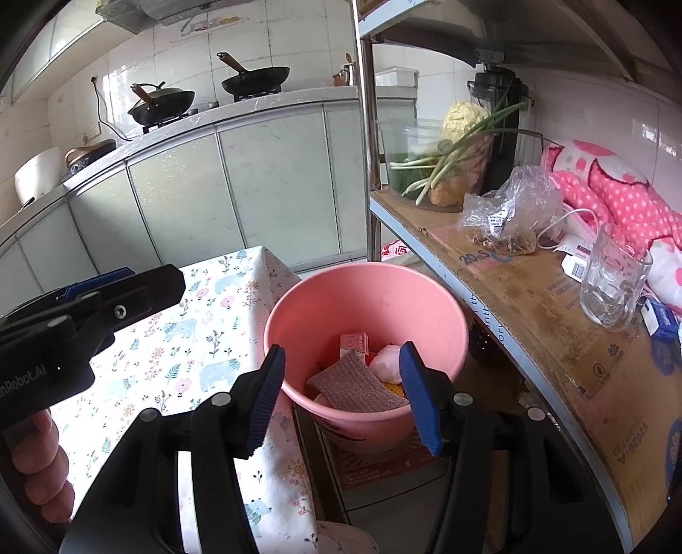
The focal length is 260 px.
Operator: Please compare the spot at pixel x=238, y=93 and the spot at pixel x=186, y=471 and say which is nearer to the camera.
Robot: The spot at pixel x=186, y=471, by the look of it.
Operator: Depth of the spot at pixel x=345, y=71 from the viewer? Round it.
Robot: 91 cm from the camera.
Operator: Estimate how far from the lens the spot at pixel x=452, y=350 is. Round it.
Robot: The camera is 26 cm from the spot at pixel x=452, y=350.
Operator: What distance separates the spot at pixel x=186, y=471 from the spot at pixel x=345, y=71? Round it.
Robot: Estimated: 136 cm.
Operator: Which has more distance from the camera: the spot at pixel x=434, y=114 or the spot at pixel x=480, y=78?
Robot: It's the spot at pixel x=434, y=114.
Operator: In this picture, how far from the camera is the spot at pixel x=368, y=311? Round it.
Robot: Approximately 40 cm.
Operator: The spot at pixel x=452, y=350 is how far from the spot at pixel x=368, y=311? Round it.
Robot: Close to 16 cm.
